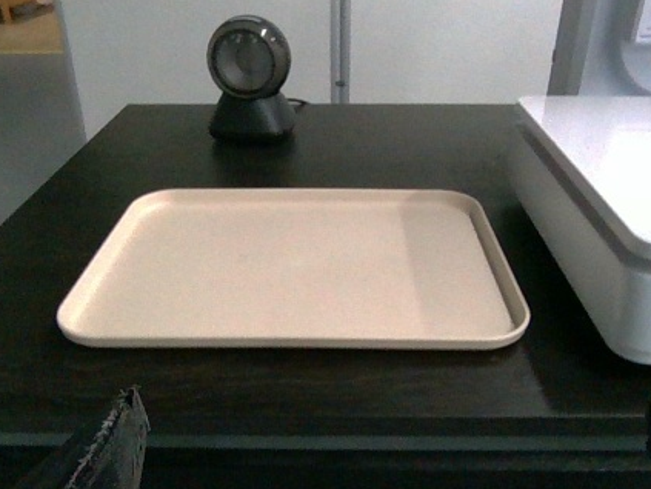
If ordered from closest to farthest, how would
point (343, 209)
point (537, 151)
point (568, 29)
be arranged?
point (537, 151)
point (343, 209)
point (568, 29)

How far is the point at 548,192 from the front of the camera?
1.483ft

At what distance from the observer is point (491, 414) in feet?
1.103

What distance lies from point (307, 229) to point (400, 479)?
0.236m

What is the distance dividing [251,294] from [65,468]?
362 mm

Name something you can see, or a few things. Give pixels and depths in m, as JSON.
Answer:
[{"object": "round black scanner", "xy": [250, 74], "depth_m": 0.697}, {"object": "beige tray", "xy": [293, 271], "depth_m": 0.465}]

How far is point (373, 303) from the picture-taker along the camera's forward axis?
42.4 cm

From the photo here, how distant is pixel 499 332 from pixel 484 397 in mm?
59

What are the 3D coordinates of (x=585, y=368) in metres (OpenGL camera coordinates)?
(0.156, -0.074, -0.364)

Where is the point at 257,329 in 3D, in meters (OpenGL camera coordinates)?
(-0.044, -0.056, -0.401)

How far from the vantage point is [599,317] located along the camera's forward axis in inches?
14.30

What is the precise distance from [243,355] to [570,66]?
477 mm

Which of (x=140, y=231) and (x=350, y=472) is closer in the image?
(x=350, y=472)

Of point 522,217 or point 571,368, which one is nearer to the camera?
point 571,368

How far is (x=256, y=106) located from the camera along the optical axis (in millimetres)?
708

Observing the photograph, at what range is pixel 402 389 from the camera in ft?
1.165

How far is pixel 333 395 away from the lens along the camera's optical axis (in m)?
0.350

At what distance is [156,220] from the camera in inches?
21.45
